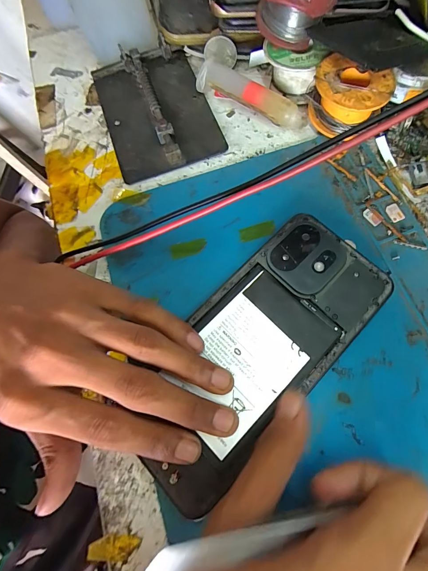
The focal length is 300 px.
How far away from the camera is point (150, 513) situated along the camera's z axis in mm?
161

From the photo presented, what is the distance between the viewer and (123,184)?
0.222 meters

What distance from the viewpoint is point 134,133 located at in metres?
0.235

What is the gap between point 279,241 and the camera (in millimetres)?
182

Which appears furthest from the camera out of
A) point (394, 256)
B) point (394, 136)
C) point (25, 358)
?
point (394, 136)

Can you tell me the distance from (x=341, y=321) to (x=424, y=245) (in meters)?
0.077

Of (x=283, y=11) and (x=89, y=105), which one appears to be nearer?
(x=283, y=11)

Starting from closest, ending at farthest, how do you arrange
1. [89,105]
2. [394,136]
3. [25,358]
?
[25,358], [394,136], [89,105]

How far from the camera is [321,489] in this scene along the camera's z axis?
0.412 ft

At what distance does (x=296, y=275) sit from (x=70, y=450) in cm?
15.2

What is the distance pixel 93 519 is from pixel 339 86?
1.486 ft

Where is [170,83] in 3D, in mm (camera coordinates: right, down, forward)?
(-34, -168, 244)

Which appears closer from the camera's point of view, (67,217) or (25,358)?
(25,358)

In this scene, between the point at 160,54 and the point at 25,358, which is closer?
the point at 25,358

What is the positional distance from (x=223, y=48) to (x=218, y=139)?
0.091 metres

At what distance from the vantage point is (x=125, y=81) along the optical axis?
0.832ft

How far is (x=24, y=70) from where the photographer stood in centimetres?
123.8

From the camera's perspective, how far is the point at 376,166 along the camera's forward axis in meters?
0.197

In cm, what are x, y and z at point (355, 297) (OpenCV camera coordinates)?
(8.3, 0.6, 16.7)

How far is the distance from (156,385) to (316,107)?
0.209 metres

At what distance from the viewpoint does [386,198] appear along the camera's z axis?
0.616 ft

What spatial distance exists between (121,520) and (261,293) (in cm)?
13.1

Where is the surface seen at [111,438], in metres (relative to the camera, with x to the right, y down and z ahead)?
(-0.043, 0.066, 0.144)
